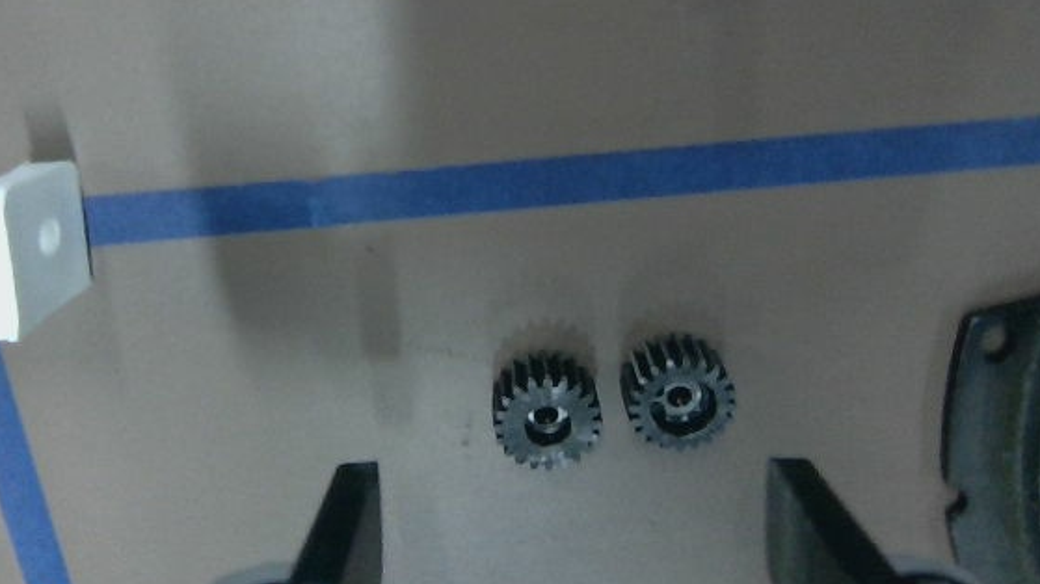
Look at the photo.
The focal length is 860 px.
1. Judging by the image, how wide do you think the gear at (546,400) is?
2.1 cm.
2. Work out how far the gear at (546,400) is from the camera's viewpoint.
17.0 cm.
